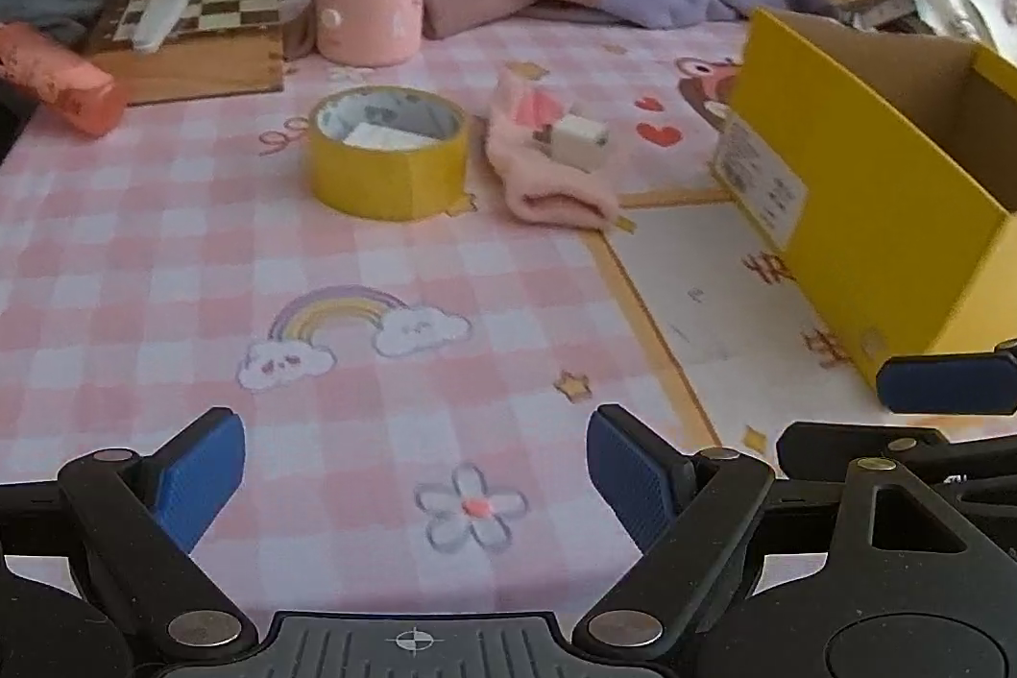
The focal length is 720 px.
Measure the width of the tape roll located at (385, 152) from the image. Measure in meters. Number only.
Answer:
0.086
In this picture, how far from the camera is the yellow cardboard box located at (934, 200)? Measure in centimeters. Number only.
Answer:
24.9
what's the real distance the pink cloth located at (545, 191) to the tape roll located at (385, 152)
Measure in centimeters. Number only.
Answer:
8.7
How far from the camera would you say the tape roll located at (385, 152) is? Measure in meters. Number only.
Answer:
0.360
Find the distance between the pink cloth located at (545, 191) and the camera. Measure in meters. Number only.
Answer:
0.374
